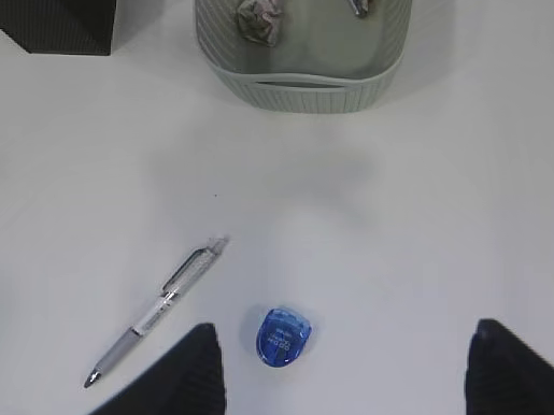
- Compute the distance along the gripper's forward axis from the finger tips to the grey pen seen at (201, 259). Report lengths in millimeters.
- Approximately 273 millimeters
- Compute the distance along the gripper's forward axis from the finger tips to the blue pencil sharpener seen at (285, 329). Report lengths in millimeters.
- Approximately 234 millimeters
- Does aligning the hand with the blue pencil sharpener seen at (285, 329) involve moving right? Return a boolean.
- False
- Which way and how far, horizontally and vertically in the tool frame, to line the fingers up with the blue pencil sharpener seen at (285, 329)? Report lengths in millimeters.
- Left: 38 millimeters, then down: 164 millimeters
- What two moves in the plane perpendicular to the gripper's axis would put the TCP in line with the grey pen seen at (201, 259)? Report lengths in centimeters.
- Left: 10.5 centimeters, then down: 12.4 centimeters
